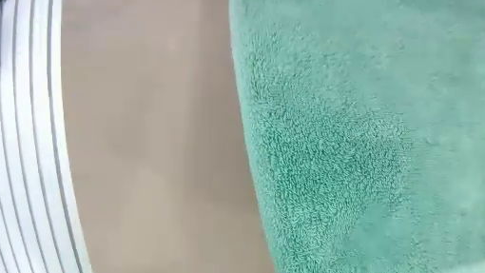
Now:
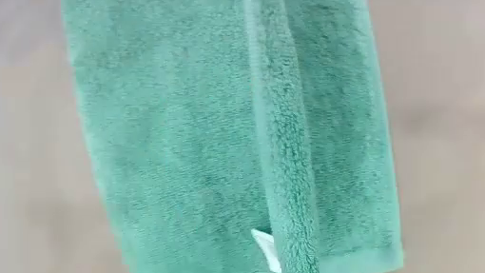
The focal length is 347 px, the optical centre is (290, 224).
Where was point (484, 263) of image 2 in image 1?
out of view
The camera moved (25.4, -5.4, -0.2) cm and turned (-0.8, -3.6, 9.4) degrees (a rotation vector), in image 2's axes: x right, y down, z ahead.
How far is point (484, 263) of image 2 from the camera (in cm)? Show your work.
Match in image 1: out of view, so can't triangulate
Depth by eye ≈ 22.3 cm
